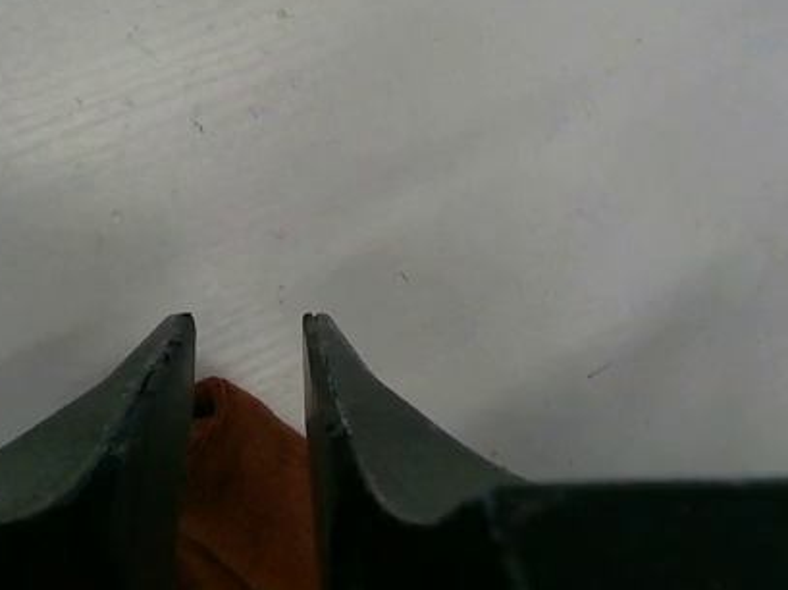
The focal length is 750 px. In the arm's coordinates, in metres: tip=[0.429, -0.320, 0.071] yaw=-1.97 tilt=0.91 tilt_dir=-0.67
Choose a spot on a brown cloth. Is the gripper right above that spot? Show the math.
Brown cloth: pixel (247, 560)
Going straight down, the gripper lands at: (188, 294)
Gap right in the picture ~ 0.014 m
Gap up in the picture ~ -0.069 m
Picture right, in the arm's axes = (cos(yaw), sin(yaw)) = (cos(-1.97), sin(-1.97)) = (-0.389, -0.921)
Picture up, in the arm's axes = (-sin(yaw), cos(yaw)) = (0.921, -0.389)
Move = gap right * picture right + gap up * picture up = 0.014 * (-0.389, -0.921) + (-0.069) * (0.921, -0.389) = (-0.069, 0.014) m
New position = tip + move = (0.429, -0.320) + (-0.069, 0.014) = (0.360, -0.306) m
Distance to move = sqrt((-0.069)**2 + 0.014**2) = 0.070 m
Lined up (within 0.02 m)? 0.070 >= 0.02, so no
